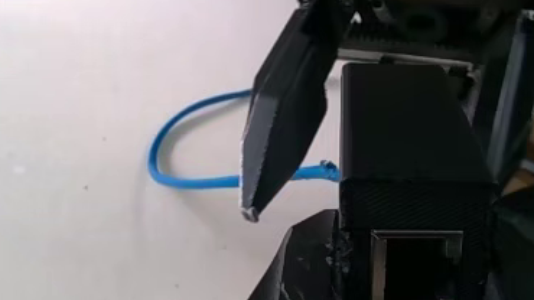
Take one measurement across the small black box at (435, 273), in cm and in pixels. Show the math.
True span ≈ 2.0 cm
Edge pixels: (343, 272), (486, 274)
Span in the image = sqrt((486 - 343)^2 + (274 - 272)^2) = 143 px
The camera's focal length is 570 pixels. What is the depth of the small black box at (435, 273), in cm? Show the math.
Depth = focal length * true span / span in the image = 570 * 2.0 / 143 = 8.0 cm
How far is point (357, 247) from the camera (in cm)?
7.6
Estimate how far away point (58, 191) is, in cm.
30.5
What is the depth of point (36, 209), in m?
0.289
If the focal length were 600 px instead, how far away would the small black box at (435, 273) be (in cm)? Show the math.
Depth = focal length * true span / span in the image = 600 * 2.0 / 143 = 8.4 cm
